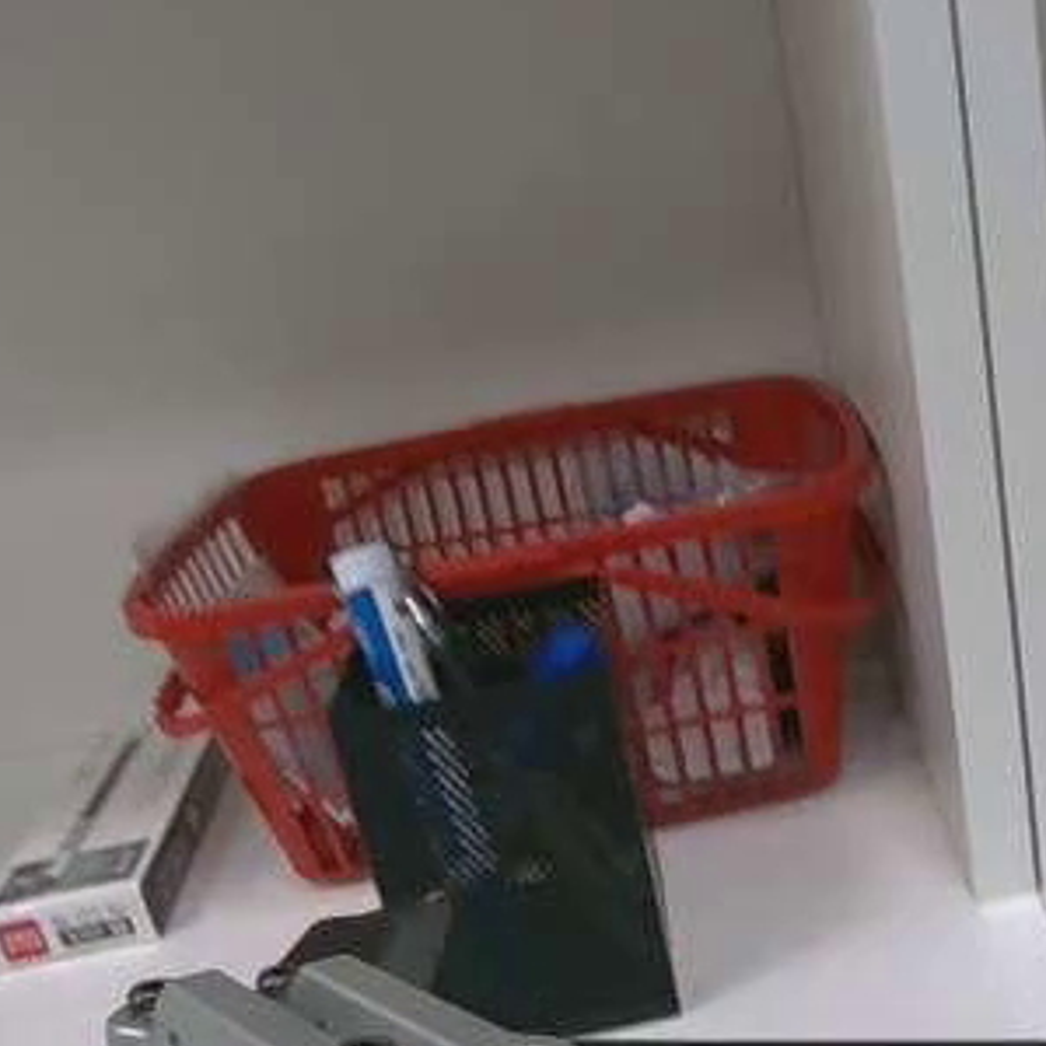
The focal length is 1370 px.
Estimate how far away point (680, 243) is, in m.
0.56
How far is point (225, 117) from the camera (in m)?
0.54
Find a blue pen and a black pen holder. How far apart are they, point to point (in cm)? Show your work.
Blue pen: at (383, 617), depth ≈ 38.5 cm
Black pen holder: at (498, 827), depth ≈ 35.6 cm
Difference in the image plane ≈ 6.6 cm
Depth difference = 38.5 - 35.6 = 2.9 cm
Total distance = √(difference in the image plane² + depth difference²) = √(6.6² + 2.9²) = 7.2 cm
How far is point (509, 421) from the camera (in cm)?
57.5
